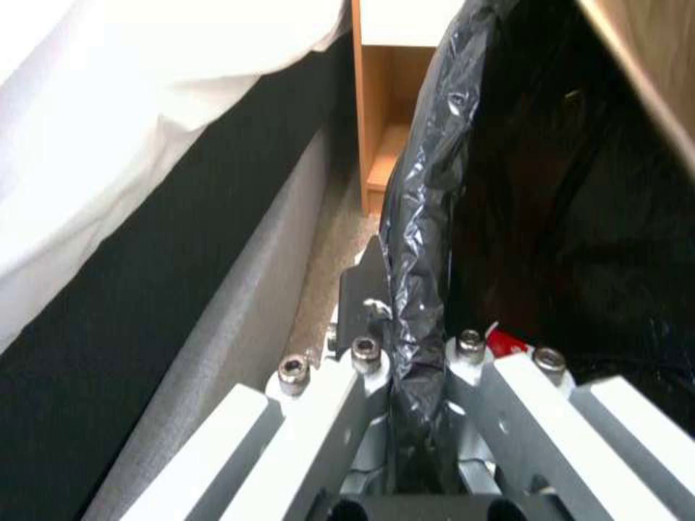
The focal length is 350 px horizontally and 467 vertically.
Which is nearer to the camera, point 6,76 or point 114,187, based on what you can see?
point 6,76

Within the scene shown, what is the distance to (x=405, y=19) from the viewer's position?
0.53m

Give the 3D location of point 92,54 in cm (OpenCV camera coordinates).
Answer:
(-13.0, -8.0, 17.6)

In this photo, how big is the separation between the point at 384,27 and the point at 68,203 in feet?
1.63

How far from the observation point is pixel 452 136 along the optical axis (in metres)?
0.11

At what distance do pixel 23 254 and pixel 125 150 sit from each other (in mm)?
66

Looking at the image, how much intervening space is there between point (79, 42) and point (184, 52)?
0.08m

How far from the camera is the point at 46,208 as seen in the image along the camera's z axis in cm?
16.3

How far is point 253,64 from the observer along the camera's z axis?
317 mm

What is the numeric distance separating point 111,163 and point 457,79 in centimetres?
18.5

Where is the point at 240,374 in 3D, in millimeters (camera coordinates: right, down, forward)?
(-106, 84, 350)

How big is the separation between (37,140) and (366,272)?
15.6cm

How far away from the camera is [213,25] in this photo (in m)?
0.27

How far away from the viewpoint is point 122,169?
0.20 meters

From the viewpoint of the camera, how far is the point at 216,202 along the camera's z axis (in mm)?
320

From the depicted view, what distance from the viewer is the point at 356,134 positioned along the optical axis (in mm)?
731

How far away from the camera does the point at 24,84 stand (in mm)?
148

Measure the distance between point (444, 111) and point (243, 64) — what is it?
24.5cm

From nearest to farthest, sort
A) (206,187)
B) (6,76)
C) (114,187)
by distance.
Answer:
(6,76)
(114,187)
(206,187)

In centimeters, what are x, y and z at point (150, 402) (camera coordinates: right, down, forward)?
(-15.3, 8.2, 27.1)

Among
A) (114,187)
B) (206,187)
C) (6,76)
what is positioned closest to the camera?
(6,76)

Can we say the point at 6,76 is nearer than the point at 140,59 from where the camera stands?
Yes
